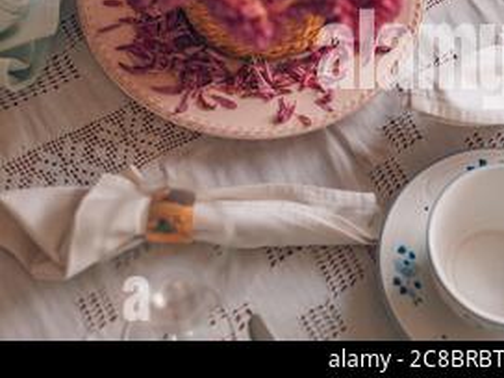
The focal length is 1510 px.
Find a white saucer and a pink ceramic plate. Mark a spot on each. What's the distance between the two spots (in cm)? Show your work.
White saucer: at (415, 271), depth ~ 112.1 cm
Pink ceramic plate: at (197, 117), depth ~ 115.4 cm
Gap in the image plane ~ 20.2 cm
Depth gap = 115.4 - 112.1 = 3.3 cm
Distance = sqrt(gap in the image plane**2 + depth gap**2) = sqrt(20.2**2 + 3.3**2) = 20.5 cm
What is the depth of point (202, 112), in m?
1.157
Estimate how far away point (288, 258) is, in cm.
114.4
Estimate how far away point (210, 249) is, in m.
1.112
